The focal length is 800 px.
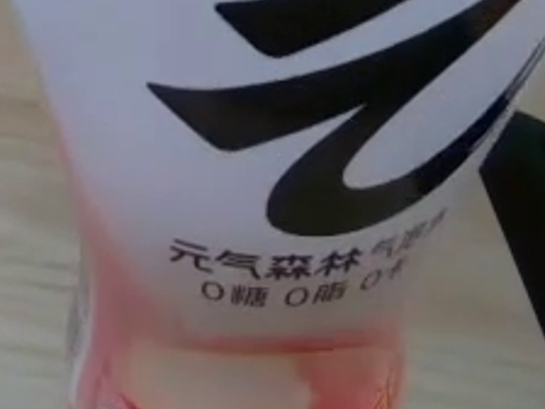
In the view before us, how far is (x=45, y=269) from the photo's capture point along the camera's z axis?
0.198 meters

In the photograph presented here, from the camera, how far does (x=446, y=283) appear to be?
20.7 centimetres

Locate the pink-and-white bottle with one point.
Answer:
(312, 96)

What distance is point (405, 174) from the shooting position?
87 millimetres

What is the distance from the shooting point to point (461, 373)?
0.628 ft

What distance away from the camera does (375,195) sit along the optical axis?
0.088 m

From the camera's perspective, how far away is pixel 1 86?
0.784ft

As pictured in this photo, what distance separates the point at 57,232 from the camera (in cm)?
20.5

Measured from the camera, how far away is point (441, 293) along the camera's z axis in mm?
205
